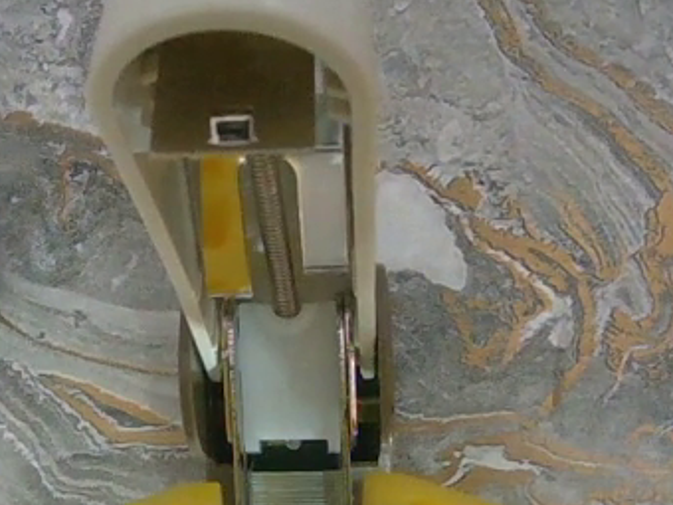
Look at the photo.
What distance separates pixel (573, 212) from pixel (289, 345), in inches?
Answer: 2.0
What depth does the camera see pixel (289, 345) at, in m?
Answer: 0.101
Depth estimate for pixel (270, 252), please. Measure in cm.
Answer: 8.9
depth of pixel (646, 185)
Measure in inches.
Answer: 4.8
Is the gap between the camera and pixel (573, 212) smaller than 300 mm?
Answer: Yep.
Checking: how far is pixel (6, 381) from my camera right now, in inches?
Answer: 4.8
